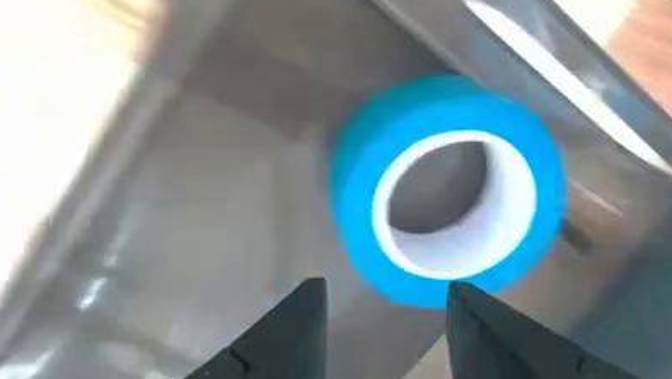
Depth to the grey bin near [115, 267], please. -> About 0.180 m.
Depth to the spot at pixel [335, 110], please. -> About 0.166 m.
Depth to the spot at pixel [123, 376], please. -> About 0.197 m.
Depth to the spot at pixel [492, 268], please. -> About 0.158 m.
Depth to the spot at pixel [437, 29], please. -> About 0.159 m.
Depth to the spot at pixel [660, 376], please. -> About 0.215 m.
